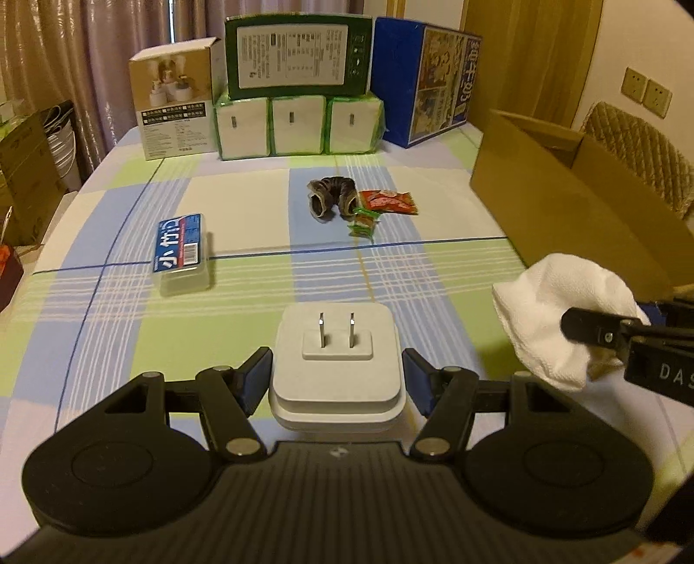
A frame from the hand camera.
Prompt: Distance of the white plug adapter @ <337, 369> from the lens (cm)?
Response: 13.0 centimetres

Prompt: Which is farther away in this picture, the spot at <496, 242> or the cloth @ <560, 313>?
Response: the spot at <496, 242>

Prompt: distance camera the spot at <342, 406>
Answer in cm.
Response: 12.0 centimetres

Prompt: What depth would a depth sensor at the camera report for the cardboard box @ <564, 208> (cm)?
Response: 26.3 centimetres

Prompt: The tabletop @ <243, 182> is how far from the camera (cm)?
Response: 42.0 centimetres

